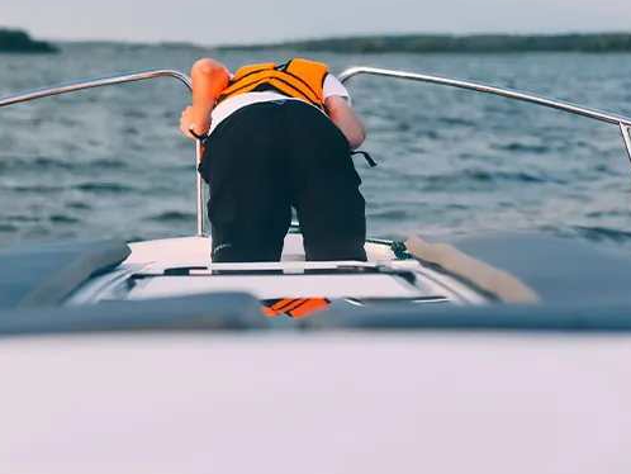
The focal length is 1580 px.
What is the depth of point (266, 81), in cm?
367.7
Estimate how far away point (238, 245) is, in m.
3.452
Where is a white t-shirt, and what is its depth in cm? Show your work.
Location: (271, 95)
Edges: (210, 113), (344, 85)
Apparent size = sqrt((344 - 210)^2 + (113 - 85)^2) = 137 px
True size ≈ 31.5 cm
Distance from the camera = focal length * true size / apparent size = 1580 * 31.5 / 137 = 363.3 cm
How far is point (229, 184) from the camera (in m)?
3.485
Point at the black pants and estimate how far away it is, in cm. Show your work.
Location: (281, 181)
Edges: (214, 129), (365, 255)
Apparent size = sqrt((365 - 214)^2 + (255 - 129)^2) = 197 px
True size ≈ 43.6 cm
Distance from the camera = focal length * true size / apparent size = 1580 * 43.6 / 197 = 349.7 cm
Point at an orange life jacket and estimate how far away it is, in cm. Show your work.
Location: (281, 80)
Edges: (228, 83), (326, 77)
Apparent size = sqrt((326 - 228)^2 + (83 - 77)^2) = 98 px
True size ≈ 23.1 cm
Distance from the camera = focal length * true size / apparent size = 1580 * 23.1 / 98 = 372.4 cm
